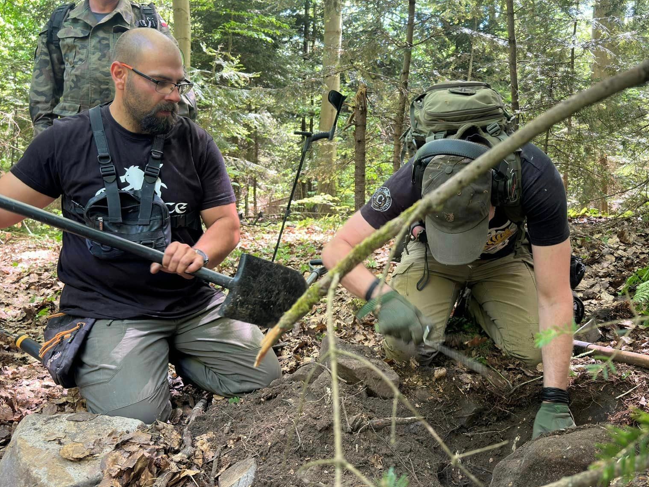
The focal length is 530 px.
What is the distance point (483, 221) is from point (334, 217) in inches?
244

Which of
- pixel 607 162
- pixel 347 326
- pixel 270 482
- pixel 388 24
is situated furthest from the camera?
pixel 388 24

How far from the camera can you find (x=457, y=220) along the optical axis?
2825 millimetres

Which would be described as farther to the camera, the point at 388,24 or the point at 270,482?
the point at 388,24

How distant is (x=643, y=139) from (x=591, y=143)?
0.62m

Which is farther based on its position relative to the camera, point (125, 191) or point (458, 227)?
point (125, 191)

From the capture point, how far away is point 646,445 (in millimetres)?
1266

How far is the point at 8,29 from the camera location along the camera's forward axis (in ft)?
53.8

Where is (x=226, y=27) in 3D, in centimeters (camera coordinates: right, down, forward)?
(-279, -617, 1524)

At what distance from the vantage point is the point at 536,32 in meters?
8.04

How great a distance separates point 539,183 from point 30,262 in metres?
6.66

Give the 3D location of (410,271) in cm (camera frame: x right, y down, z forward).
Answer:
(67, 22, 411)

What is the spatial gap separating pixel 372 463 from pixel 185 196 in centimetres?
204

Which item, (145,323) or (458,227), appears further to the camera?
(145,323)

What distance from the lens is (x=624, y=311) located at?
13.6ft

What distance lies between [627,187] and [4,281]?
7472 millimetres

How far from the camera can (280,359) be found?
415cm

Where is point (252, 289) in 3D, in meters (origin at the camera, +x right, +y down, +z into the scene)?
(-0.42, 0.27, 3.19)

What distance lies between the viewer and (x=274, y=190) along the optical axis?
18.3 m

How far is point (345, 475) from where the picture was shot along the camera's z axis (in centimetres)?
255

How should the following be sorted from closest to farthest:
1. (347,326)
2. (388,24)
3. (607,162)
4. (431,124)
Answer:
(431,124)
(347,326)
(607,162)
(388,24)

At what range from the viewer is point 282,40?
18030 millimetres

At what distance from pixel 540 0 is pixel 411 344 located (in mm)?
7164
